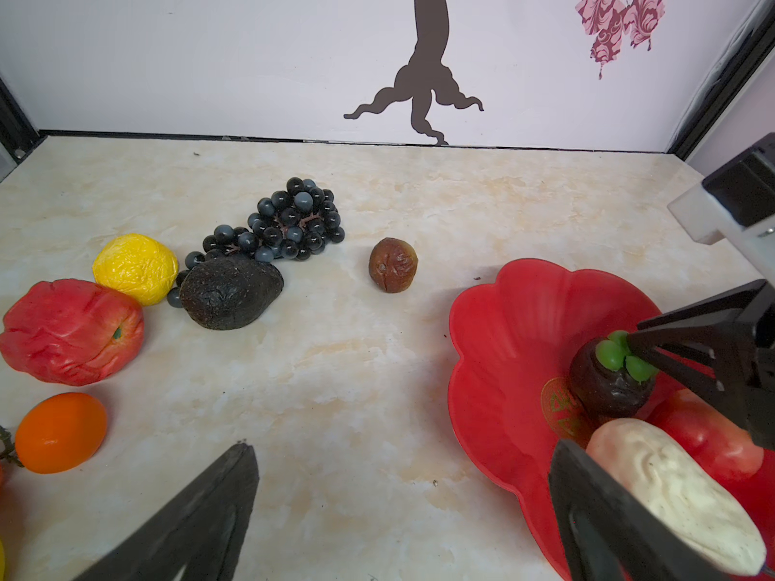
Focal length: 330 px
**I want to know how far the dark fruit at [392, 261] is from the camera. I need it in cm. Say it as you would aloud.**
thirty-two centimetres

